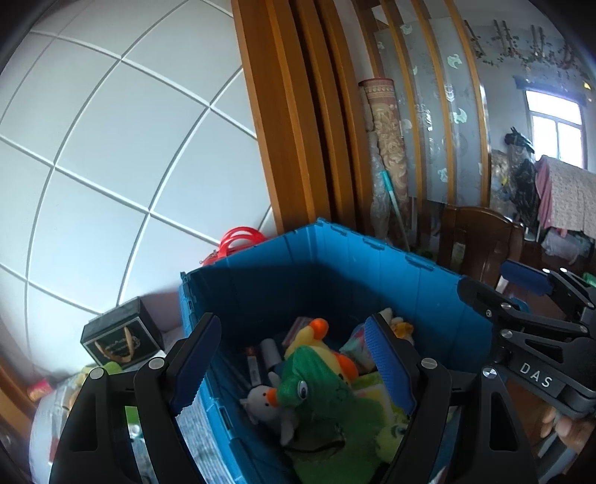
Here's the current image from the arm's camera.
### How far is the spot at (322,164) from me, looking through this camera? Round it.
around 81 cm

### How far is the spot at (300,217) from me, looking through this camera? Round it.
around 88 cm

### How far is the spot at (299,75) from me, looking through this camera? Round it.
around 64 cm

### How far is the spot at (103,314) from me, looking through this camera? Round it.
around 61 cm

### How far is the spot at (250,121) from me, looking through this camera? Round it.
around 76 cm

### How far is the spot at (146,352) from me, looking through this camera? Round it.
around 63 cm

